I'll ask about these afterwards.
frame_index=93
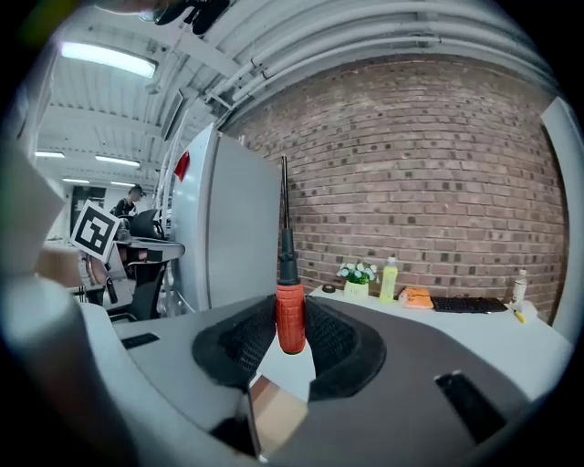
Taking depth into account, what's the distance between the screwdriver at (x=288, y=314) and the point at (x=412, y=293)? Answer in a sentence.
That's roughly 696 mm.
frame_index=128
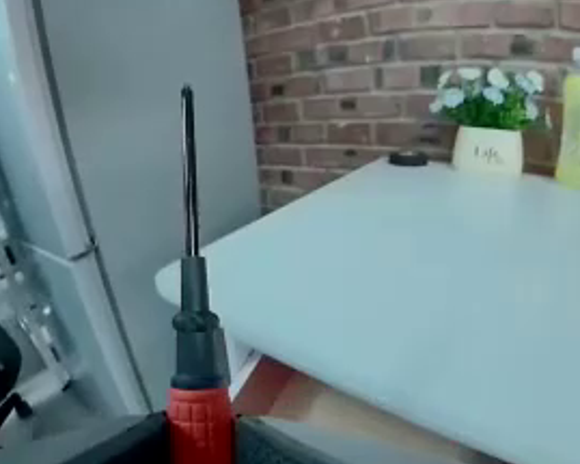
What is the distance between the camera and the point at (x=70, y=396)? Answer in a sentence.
I'd estimate 891 mm.
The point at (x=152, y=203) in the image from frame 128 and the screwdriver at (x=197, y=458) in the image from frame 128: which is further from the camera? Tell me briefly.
The point at (x=152, y=203) in the image from frame 128.
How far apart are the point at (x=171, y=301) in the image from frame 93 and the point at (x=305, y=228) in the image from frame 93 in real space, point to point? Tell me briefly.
Estimated: 1130 mm.
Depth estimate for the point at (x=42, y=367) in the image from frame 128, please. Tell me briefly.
995 mm, roughly.
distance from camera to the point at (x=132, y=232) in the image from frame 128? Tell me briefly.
537 mm.
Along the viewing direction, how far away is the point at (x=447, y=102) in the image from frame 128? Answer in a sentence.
It's 543 mm away.
